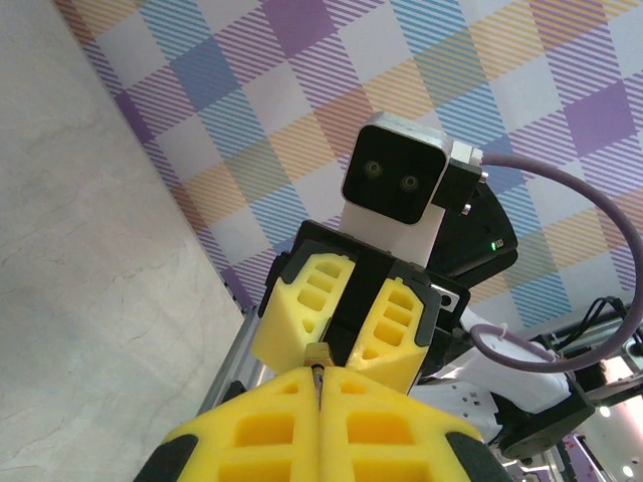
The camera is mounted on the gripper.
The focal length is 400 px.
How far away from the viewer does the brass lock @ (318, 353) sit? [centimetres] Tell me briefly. Looks like 11.4 centimetres.
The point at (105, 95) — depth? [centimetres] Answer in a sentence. The depth is 56.8 centimetres.
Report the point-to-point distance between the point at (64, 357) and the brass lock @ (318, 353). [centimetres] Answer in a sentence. My estimate is 31.6 centimetres.
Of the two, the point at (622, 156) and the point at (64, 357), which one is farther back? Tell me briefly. The point at (622, 156), I'd say.
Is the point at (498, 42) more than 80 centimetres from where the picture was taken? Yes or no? No.
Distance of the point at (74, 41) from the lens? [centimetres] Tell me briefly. About 55.3 centimetres.
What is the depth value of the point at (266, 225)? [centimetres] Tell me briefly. Close to 71.3 centimetres.
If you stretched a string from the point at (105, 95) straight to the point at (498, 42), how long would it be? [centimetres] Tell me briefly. Around 58.9 centimetres.
